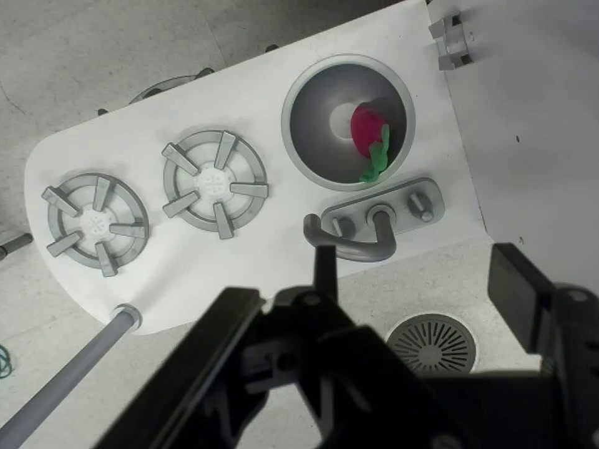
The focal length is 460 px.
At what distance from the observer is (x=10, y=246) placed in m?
1.088

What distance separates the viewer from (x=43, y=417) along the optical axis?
0.484 meters

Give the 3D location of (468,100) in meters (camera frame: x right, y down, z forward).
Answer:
(0.170, -0.125, 0.448)

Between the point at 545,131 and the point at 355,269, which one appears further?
the point at 355,269

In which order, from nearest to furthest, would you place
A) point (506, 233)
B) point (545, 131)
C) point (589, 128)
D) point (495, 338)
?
point (589, 128) < point (545, 131) < point (506, 233) < point (495, 338)

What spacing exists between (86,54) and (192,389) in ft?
3.585

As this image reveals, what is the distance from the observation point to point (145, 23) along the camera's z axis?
0.981m

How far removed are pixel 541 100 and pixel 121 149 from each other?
1.616 feet

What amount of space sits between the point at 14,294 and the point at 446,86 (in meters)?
1.172

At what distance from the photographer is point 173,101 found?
57.0 centimetres

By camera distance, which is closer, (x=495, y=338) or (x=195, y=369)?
(x=195, y=369)

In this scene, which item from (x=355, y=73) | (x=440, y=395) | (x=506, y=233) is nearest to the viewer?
(x=440, y=395)

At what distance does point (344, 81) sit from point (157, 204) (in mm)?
287

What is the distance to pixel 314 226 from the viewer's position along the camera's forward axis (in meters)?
0.474

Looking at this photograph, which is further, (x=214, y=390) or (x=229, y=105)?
(x=229, y=105)

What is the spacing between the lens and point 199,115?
0.571 metres

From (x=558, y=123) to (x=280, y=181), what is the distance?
14.74 inches

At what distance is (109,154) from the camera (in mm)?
598

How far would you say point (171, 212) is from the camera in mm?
596

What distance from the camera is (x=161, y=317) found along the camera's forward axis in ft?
2.215

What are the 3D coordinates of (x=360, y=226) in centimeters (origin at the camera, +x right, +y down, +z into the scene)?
(7.7, 0.3, 57.2)

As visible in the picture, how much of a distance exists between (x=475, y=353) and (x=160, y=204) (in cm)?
87.0

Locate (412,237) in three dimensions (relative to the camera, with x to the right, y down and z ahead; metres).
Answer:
(0.147, 0.017, 0.582)
